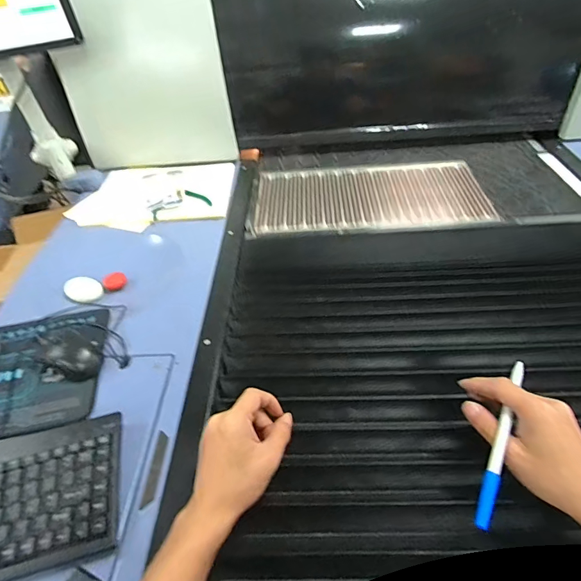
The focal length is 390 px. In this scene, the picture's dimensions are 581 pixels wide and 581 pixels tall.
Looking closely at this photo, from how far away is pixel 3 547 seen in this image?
15.08 inches

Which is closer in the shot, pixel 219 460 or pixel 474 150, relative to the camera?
pixel 219 460

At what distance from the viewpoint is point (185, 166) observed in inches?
39.69

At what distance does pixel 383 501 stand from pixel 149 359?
14.23 inches

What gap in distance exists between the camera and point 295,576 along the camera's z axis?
39.0 cm

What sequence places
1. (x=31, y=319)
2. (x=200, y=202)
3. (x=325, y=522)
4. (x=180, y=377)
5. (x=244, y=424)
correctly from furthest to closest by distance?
(x=200, y=202)
(x=31, y=319)
(x=180, y=377)
(x=325, y=522)
(x=244, y=424)

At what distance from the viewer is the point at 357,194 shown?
0.86 metres

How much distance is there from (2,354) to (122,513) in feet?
1.10

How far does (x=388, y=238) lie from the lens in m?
0.74

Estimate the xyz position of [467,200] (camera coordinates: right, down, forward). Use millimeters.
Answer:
(372, -189, 821)

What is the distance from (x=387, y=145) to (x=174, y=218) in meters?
0.56

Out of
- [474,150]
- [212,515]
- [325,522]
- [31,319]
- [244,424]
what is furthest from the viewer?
[474,150]

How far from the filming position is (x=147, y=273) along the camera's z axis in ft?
2.46

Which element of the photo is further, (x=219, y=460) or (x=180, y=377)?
(x=180, y=377)

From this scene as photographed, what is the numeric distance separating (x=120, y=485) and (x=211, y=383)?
0.522 ft

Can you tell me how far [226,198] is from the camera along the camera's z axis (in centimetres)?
86.8

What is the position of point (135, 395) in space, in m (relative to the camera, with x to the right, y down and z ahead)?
(-0.206, 0.140, 0.521)

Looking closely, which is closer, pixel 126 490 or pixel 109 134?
pixel 126 490

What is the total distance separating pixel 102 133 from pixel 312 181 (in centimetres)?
54.6

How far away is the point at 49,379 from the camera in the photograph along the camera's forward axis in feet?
1.81

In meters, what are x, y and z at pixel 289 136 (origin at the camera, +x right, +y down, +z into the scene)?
(-0.003, -0.407, 1.039)

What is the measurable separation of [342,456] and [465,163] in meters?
0.77

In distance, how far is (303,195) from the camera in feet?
2.85
